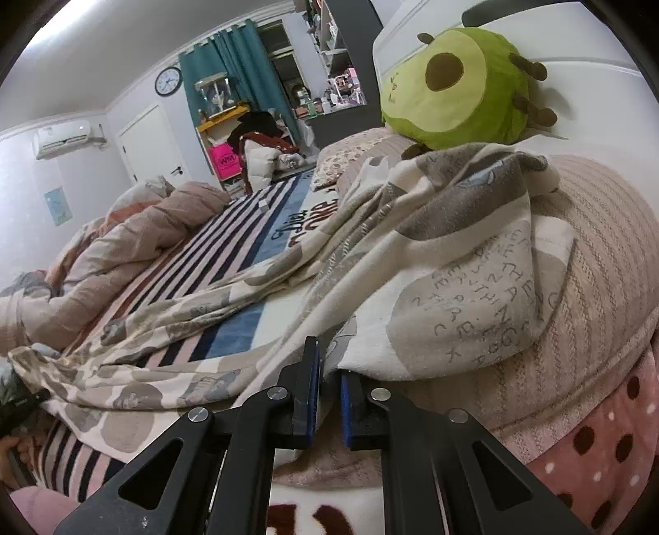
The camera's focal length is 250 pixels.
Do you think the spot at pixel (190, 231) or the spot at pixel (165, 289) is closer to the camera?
The spot at pixel (165, 289).
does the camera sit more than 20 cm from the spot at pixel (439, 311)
No.
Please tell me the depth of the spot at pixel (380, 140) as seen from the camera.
72.4 cm.
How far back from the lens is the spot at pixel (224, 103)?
213.7 cm.
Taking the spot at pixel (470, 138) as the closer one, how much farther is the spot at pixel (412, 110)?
8.3 cm.
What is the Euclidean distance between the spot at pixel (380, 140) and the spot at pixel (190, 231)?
84.1 cm.
